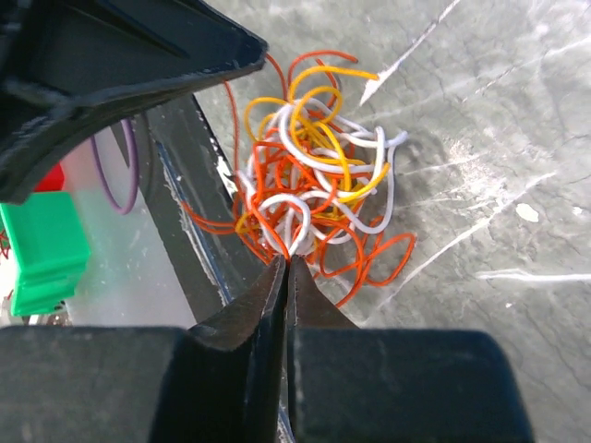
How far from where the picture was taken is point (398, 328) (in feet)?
0.593

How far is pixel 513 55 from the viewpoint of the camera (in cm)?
13.3

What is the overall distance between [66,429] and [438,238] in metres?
0.155

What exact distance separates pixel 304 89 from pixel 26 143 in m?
0.134

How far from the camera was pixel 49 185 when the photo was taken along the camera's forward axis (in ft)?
1.629

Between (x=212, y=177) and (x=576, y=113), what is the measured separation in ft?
0.714

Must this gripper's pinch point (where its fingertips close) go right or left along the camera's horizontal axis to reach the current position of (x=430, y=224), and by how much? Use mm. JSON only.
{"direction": "right", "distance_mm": 63}

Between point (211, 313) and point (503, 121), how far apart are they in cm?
24.1

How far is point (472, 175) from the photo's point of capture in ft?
0.487

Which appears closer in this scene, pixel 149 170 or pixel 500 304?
pixel 500 304

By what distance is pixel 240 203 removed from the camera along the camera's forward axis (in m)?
0.251

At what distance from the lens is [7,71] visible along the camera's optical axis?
111 millimetres

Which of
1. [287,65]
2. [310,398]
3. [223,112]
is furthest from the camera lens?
[223,112]

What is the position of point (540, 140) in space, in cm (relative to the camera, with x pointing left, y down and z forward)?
(-8.6, -2.9, 13.1)

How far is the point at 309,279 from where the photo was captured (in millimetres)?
115

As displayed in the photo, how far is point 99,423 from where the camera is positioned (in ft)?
0.094

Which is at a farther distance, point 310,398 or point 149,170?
point 149,170

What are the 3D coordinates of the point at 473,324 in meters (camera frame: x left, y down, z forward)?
(-0.073, 0.045, 0.156)

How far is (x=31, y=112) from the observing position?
0.115 m

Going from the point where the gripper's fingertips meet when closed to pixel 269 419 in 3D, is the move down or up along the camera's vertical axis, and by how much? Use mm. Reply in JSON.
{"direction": "down", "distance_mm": 23}

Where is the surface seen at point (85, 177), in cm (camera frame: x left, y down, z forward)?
(27.2, -5.2, 44.9)

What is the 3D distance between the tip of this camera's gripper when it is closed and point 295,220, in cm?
3.8

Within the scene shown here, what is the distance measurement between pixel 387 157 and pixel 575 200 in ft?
0.247

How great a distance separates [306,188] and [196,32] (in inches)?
3.16

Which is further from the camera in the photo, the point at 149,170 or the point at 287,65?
the point at 149,170

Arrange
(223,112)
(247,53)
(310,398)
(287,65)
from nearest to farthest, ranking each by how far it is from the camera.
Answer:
(310,398)
(247,53)
(287,65)
(223,112)

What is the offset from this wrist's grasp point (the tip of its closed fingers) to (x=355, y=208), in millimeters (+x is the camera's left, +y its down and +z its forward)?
(-30, -24, 21)
